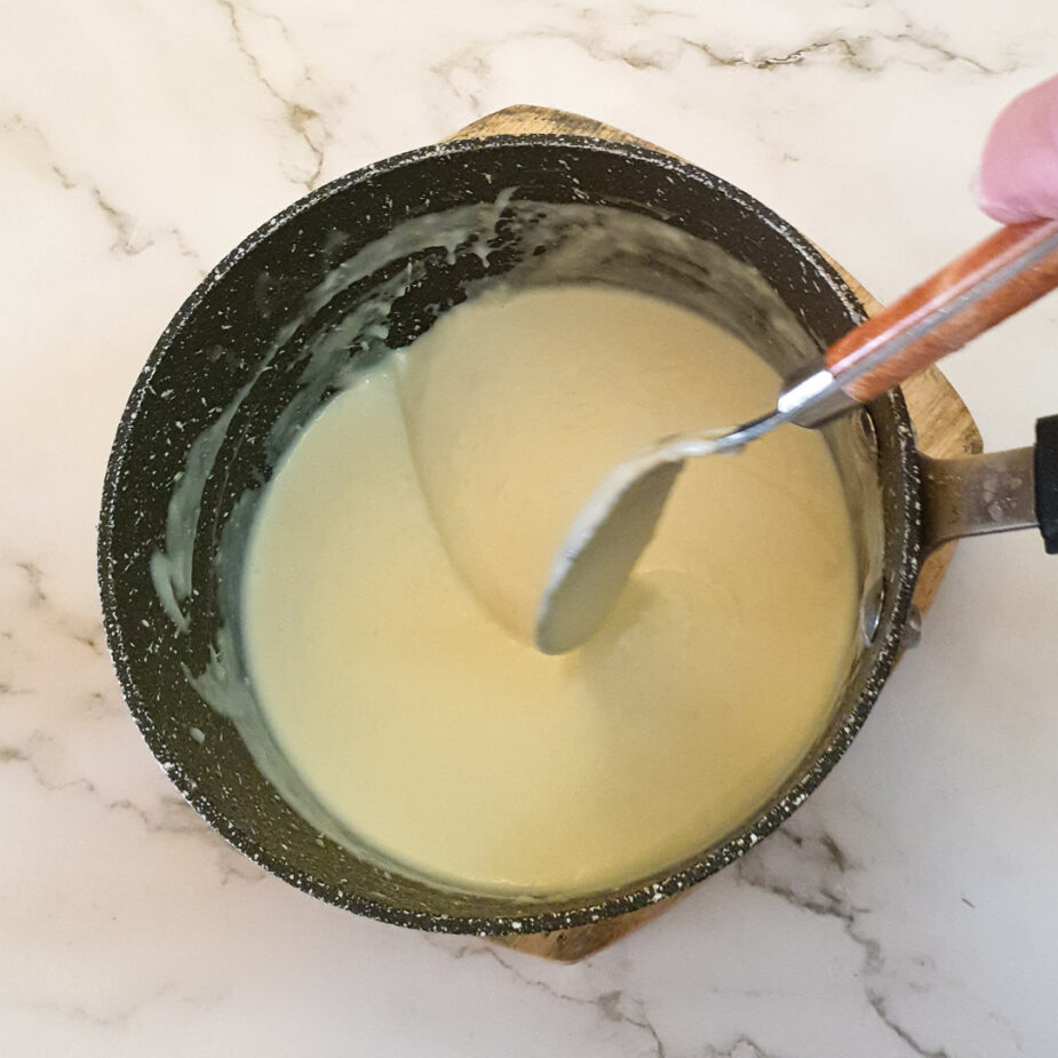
What would you say the width of the cream-colored bechamel sauce is?
Approximately 5.7 inches.
How far off is the wooden spoon handle at pixel <969, 300> from the spoon at pixel <817, 400>?
Approximately 1.7 inches.
What is the distance between the camera and the spoon?
Approximately 12.9 inches.
